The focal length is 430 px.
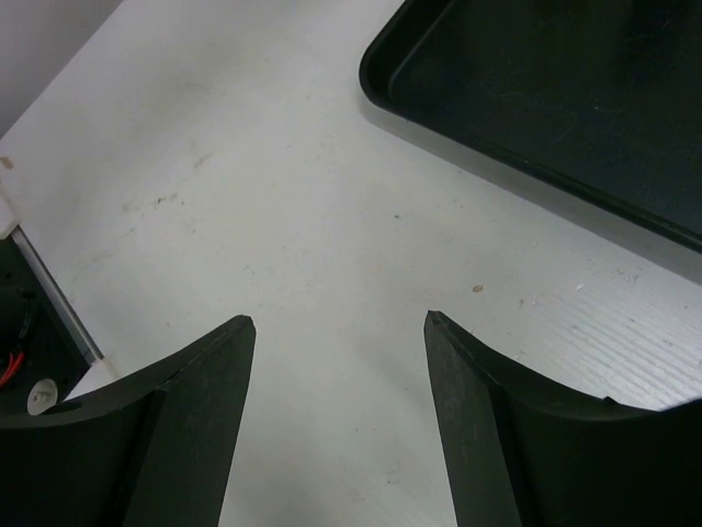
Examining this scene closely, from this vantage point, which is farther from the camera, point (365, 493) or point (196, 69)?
point (196, 69)

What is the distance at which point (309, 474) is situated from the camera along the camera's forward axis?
24.6cm

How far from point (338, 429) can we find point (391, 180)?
16.2 cm

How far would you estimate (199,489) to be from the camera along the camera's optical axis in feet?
0.319

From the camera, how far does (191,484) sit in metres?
0.093

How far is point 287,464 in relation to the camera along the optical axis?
0.253 meters

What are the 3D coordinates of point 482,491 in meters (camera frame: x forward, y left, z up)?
(0.085, -0.026, -0.044)

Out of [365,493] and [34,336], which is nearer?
[365,493]

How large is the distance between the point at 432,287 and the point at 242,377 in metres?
0.150

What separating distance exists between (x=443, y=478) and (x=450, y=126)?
0.204 metres

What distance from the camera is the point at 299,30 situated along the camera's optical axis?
374mm

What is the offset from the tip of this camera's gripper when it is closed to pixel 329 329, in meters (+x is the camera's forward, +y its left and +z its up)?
(0.123, 0.010, -0.020)

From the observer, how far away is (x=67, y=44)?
539 mm

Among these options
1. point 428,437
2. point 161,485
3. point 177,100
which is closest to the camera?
point 161,485

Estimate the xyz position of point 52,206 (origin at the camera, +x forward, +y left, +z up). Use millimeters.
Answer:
(415, 293, 59)

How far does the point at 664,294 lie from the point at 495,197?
0.335 feet

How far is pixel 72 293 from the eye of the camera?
365mm

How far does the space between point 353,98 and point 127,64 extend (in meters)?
0.284

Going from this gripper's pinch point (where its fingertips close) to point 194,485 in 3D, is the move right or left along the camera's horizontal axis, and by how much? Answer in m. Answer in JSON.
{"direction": "left", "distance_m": 0.030}

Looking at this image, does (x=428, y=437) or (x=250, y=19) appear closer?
(x=428, y=437)

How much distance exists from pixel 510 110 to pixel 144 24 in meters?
0.414

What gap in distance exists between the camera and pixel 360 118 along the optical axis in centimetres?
31.9

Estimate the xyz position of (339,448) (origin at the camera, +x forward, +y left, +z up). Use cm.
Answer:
(24.5, 0.8, -10.3)

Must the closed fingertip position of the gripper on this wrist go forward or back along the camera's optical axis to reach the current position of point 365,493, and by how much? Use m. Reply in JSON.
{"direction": "forward", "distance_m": 0.083}

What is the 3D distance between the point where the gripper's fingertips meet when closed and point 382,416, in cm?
11.6

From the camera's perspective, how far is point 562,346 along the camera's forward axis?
0.223 meters

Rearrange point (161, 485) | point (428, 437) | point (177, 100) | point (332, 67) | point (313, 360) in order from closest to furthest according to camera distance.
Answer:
point (161, 485) → point (428, 437) → point (313, 360) → point (332, 67) → point (177, 100)
